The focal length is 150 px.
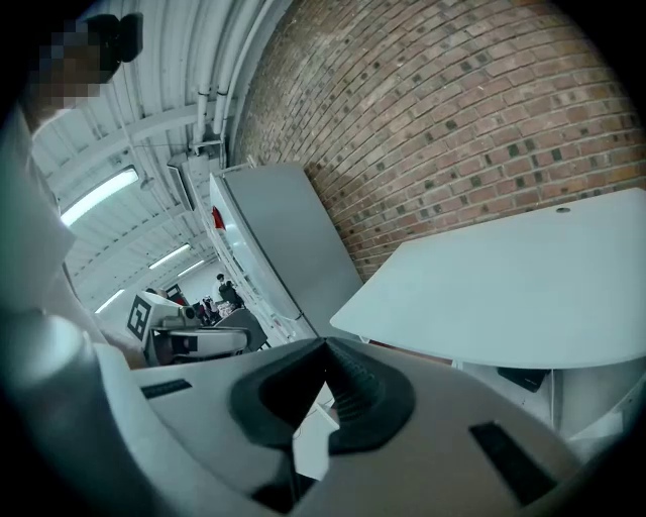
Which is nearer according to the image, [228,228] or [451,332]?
[451,332]

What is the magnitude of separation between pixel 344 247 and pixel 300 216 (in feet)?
1.188

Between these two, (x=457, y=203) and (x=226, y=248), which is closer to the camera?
(x=457, y=203)

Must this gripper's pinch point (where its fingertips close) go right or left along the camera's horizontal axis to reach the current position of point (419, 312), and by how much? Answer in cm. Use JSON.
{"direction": "right", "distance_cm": 22.4}

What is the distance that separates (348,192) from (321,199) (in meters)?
0.248

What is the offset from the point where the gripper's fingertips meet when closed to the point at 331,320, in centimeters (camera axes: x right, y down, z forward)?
(2.7, 12.9, 36.3)

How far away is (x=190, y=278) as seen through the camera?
4.415 meters

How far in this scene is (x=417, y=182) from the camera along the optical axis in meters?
0.578

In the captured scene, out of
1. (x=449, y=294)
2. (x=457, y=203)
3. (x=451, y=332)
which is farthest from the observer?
(x=457, y=203)

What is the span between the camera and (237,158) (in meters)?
1.596

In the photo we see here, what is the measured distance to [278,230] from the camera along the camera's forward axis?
30.17 inches

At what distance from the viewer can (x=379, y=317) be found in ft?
1.228

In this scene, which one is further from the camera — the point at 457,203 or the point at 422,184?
the point at 422,184

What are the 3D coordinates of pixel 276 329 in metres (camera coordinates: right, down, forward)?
(-0.426, 0.575, 1.230)

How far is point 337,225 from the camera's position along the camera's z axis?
1064 millimetres

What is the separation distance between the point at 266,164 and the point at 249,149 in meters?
0.380

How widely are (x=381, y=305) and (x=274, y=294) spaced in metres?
0.552

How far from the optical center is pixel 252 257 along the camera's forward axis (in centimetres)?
70.4

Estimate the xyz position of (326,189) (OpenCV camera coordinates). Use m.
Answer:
(0.008, -0.495, 0.963)

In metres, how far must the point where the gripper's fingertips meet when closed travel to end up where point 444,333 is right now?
0.269

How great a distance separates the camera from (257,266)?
710 mm

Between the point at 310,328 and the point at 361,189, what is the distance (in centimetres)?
81.9

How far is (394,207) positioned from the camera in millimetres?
719

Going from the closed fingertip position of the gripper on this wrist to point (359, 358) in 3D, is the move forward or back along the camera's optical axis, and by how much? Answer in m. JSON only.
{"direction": "back", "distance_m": 0.027}

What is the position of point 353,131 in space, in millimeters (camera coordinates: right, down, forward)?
(145, -673, 633)

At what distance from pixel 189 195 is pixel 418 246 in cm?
327.0

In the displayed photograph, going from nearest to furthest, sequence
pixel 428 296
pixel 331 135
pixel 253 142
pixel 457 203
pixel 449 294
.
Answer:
pixel 449 294, pixel 428 296, pixel 457 203, pixel 331 135, pixel 253 142
